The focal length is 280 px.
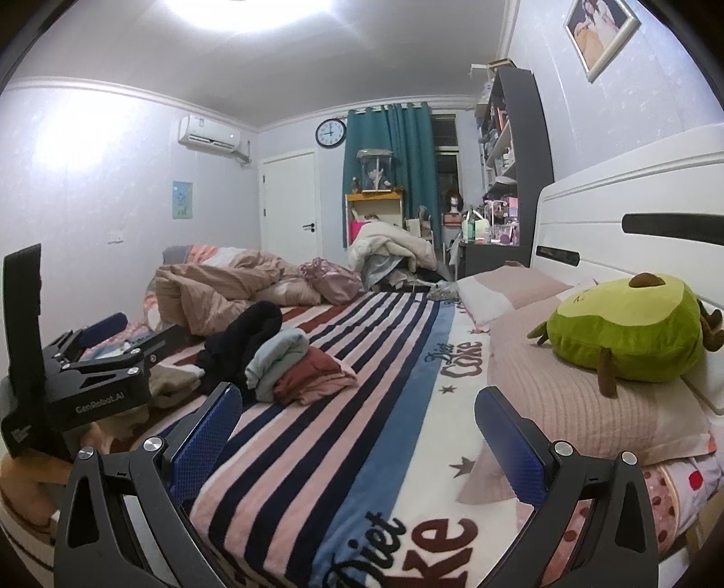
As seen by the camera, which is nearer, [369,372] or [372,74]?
[369,372]

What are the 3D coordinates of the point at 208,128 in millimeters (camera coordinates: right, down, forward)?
(-1685, -2042, 2368)

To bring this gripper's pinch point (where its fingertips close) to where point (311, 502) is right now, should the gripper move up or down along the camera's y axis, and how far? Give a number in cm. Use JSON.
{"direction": "down", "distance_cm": 22.1}

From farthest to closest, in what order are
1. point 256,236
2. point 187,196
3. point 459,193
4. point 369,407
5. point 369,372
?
point 256,236
point 459,193
point 187,196
point 369,372
point 369,407

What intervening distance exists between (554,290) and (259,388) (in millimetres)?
994

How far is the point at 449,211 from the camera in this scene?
2974 mm

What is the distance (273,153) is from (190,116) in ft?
4.808

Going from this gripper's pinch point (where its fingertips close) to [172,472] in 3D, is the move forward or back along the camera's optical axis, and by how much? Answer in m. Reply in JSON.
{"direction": "back", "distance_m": 0.065}

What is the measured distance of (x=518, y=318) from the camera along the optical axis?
0.719 meters

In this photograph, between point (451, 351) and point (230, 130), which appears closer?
point (451, 351)

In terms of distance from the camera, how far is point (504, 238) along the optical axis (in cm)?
164.3

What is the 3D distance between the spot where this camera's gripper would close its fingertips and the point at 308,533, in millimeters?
271

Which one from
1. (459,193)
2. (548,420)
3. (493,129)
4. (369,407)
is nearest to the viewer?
(548,420)

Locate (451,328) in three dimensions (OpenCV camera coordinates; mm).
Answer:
(339, 76, 956)

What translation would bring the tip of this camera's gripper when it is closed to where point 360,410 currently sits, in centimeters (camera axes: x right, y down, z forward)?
(0.7, 16.5, 39.0)

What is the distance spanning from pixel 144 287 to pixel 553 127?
11.287ft

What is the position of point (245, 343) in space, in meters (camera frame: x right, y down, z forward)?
(-0.247, 0.080, 0.586)

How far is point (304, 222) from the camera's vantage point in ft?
11.552

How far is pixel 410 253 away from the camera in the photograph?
2.055 meters

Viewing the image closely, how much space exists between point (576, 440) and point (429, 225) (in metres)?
2.906

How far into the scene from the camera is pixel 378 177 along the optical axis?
287.2cm

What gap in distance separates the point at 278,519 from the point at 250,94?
3619 mm

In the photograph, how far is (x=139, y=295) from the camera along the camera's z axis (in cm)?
205.1

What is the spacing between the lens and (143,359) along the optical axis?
13.3 centimetres

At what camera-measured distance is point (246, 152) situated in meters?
3.252

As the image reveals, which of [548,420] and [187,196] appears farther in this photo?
[187,196]

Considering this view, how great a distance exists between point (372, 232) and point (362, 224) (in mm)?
990
